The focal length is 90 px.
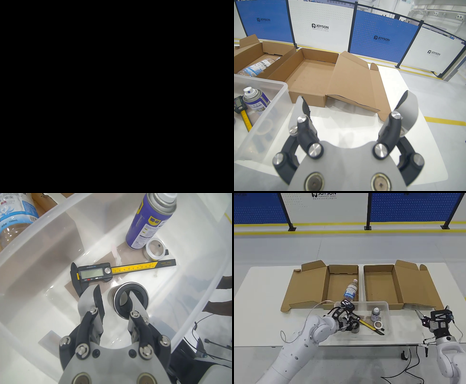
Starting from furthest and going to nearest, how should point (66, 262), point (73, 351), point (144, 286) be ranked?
point (144, 286) > point (66, 262) > point (73, 351)

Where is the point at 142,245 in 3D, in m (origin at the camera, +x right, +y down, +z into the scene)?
(0.057, -0.095, 0.173)

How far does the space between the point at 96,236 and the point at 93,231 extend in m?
0.019

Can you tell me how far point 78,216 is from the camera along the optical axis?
9.3 cm

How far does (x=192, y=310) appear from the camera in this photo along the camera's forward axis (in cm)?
10.9

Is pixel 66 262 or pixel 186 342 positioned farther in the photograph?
pixel 186 342

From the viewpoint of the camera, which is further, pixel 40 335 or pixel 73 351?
pixel 40 335

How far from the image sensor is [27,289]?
0.397 ft

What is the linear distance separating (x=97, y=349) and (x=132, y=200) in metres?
0.228

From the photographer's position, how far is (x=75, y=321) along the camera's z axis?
0.549ft

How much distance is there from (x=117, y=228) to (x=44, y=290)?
198 millimetres

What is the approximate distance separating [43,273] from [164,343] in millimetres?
169

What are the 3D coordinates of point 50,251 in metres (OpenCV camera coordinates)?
(-0.078, -0.050, 0.100)

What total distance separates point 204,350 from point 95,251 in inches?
43.22

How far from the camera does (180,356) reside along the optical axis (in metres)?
0.586

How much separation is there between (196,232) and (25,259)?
37.7 centimetres

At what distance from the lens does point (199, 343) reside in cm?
65.7

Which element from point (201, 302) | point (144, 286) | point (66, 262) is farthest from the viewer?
point (144, 286)

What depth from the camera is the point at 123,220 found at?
0.185 m

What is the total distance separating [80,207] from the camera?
87mm

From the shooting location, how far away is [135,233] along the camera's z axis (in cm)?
14.5

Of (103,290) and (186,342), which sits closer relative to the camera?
(103,290)

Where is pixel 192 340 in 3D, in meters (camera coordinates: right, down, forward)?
(0.602, 0.370, 0.626)
